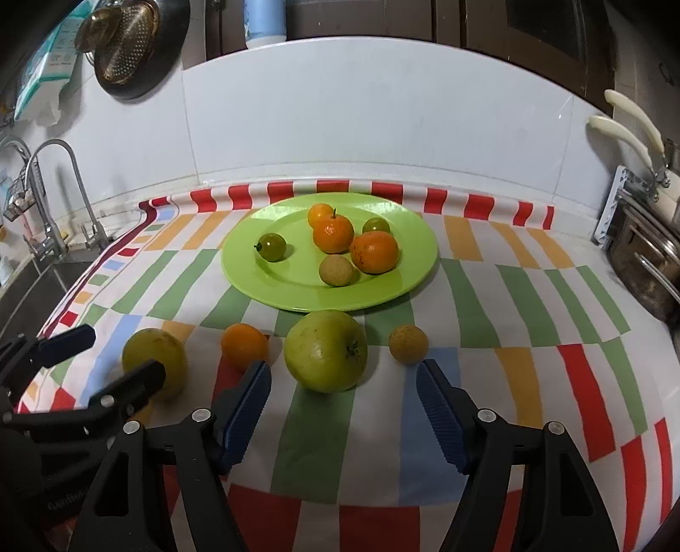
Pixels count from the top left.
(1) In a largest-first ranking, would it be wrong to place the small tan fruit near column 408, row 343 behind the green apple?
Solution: no
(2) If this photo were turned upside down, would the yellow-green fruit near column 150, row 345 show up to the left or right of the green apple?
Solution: right
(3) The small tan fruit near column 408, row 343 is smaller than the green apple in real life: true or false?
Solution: true
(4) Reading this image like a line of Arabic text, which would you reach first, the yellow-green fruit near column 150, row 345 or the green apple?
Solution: the green apple
